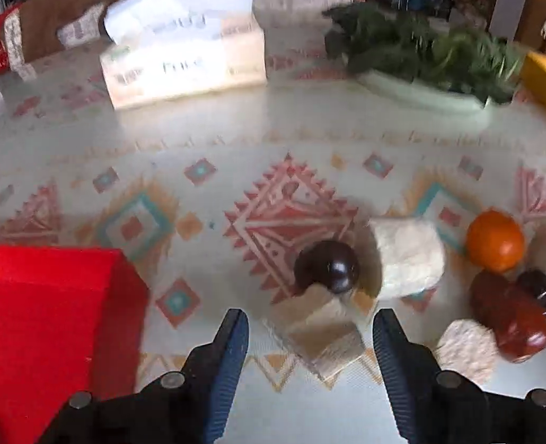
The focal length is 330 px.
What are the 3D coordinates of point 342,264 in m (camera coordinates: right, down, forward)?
(0.028, 0.018, 0.130)

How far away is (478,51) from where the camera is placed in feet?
0.691

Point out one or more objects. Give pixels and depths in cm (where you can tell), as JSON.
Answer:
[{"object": "round cracker", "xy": [467, 349], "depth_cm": 10.5}, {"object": "red box", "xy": [6, 331]}, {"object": "dark round fruit", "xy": [327, 266], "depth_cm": 13.1}, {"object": "beige wrapped snack", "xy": [318, 331], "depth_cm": 10.3}, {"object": "small dark fruit", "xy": [540, 291], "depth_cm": 11.0}, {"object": "red date", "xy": [514, 318], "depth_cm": 10.1}]

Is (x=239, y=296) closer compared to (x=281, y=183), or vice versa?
(x=239, y=296)

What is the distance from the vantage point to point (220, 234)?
0.558 ft

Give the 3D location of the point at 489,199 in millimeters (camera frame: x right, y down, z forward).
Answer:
(139, -16, 178)

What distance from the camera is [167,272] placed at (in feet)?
0.516

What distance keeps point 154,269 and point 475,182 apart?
8.08 inches

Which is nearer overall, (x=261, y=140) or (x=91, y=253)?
(x=91, y=253)

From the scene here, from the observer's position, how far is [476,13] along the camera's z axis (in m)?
2.187

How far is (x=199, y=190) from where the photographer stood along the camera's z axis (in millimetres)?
192

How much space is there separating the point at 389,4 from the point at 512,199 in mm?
3947

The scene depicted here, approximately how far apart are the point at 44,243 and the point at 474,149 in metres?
0.312

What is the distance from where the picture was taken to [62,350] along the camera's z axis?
12.7cm

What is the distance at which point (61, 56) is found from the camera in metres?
0.427

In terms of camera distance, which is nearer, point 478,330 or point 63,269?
point 478,330

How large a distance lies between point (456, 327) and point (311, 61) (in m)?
0.284

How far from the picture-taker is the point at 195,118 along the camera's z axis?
24.3cm
